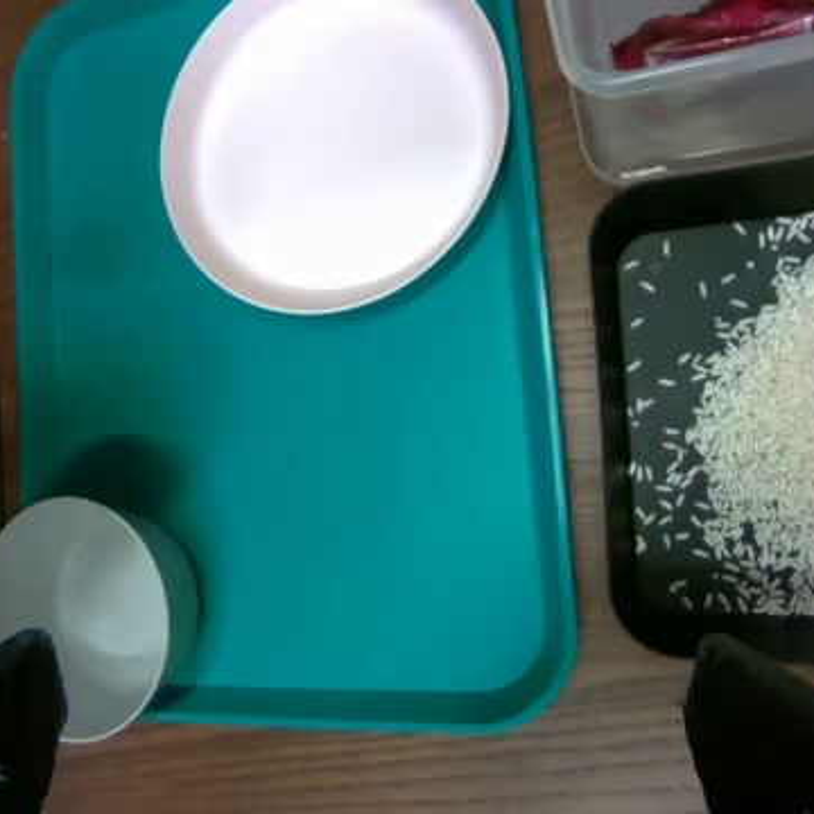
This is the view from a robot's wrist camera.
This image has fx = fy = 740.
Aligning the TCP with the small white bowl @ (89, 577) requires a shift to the left.
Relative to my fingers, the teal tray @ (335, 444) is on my left.
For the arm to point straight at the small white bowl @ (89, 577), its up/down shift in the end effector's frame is 19cm down.
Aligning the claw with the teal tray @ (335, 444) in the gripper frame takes 2cm left and 10cm down.
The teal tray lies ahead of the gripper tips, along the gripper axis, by 26cm.
